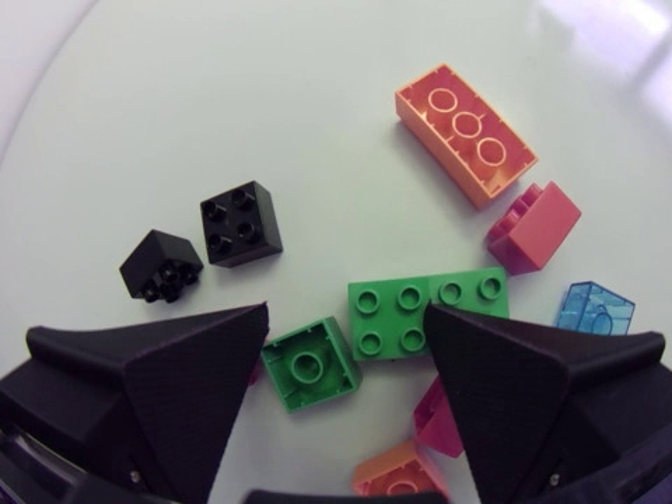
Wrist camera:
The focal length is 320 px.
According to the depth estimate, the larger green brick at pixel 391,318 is 11.8 cm from the camera.
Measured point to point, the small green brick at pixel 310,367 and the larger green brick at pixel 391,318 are 4.0 cm apart.
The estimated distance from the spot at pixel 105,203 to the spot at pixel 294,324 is 16.5 cm.
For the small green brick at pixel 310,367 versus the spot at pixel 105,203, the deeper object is the spot at pixel 105,203.
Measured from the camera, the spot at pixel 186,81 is 18.3 cm away.
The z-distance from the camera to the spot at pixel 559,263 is 12.4 cm.
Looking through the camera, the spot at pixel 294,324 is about 14.6 cm away.
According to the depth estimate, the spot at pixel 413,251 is 13.9 cm from the camera.
